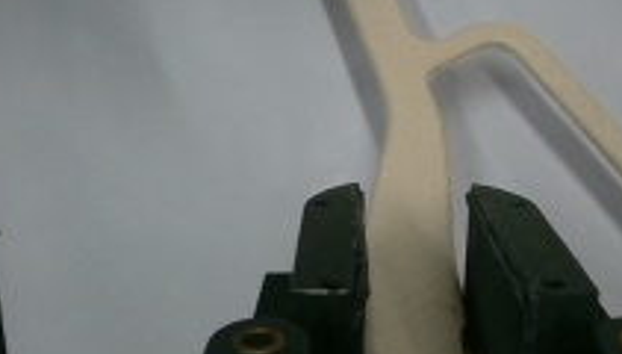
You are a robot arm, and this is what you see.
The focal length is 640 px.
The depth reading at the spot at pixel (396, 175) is 11 centimetres.
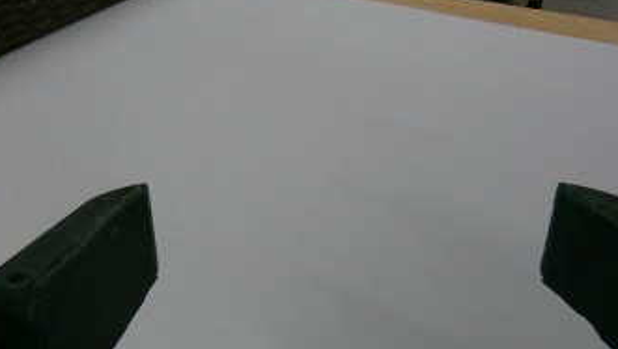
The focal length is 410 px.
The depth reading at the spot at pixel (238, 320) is 19 centimetres.
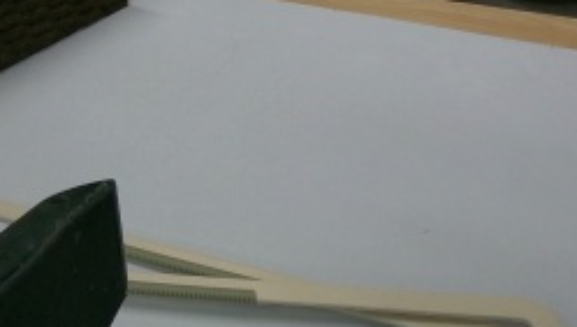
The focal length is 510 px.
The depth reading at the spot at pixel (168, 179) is 33 centimetres.
